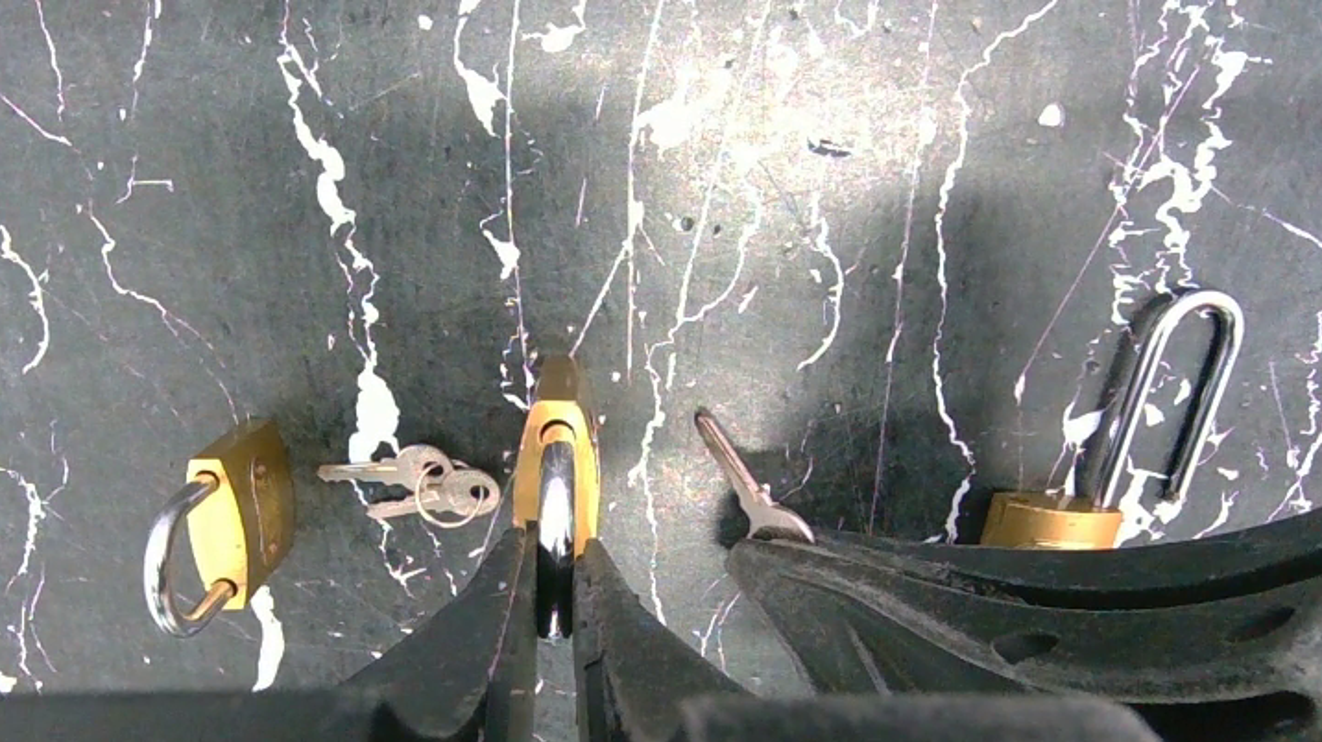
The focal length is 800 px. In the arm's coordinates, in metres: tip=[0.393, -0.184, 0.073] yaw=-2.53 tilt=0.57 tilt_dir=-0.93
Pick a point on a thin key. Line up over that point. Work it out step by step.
Thin key: at (399, 471)
Spot straight below the gripper: (560, 457)
Error right in the image: about -0.040 m
Error up in the image: about -0.003 m
Image right, in the arm's axes = (cos(yaw), sin(yaw)) = (cos(-2.53), sin(-2.53)) = (-0.819, -0.574)
Image up, in the arm's axes = (-sin(yaw), cos(yaw)) = (0.574, -0.819)
Move = error right * image right + error up * image up = -0.040 * (-0.819, -0.574) + (-0.003) * (0.574, -0.819) = (0.031, 0.025) m
Goal = tip + move = (0.393, -0.184) + (0.031, 0.025) = (0.424, -0.159) m
Length of the move = sqrt(0.031^2 + 0.025^2) = 0.040 m
Lined up to begin with (within 0.02 m)? 0.040 >= 0.02, so no
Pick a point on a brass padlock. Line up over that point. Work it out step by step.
Brass padlock: at (237, 497)
Spot straight below the gripper: (560, 457)
Error right in the image: about -0.070 m
Error up in the image: about 0.000 m
Image right, in the arm's axes = (cos(yaw), sin(yaw)) = (cos(-2.53), sin(-2.53)) = (-0.819, -0.574)
Image up, in the arm's axes = (-sin(yaw), cos(yaw)) = (0.574, -0.819)
Move = error right * image right + error up * image up = -0.070 * (-0.819, -0.574) + 0.000 * (0.574, -0.819) = (0.057, 0.040) m
Goal = tip + move = (0.393, -0.184) + (0.057, 0.040) = (0.450, -0.144) m
Length of the move = sqrt(0.057^2 + 0.040^2) = 0.070 m
Lined up to begin with (within 0.02 m)? 0.070 >= 0.02, so no
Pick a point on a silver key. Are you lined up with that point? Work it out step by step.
Silver key: at (774, 521)
Spot straight below the gripper: (560, 457)
Error right in the image: about 0.051 m
Error up in the image: about -0.010 m
Image right, in the arm's axes = (cos(yaw), sin(yaw)) = (cos(-2.53), sin(-2.53)) = (-0.819, -0.574)
Image up, in the arm's axes = (-sin(yaw), cos(yaw)) = (0.574, -0.819)
Move = error right * image right + error up * image up = 0.051 * (-0.819, -0.574) + (-0.010) * (0.574, -0.819) = (-0.048, -0.021) m
Goal = tip + move = (0.393, -0.184) + (-0.048, -0.021) = (0.345, -0.205) m
Length of the move = sqrt((-0.048)^2 + (-0.021)^2) = 0.052 m
Lined up (within 0.02 m)? 0.052 >= 0.02, so no
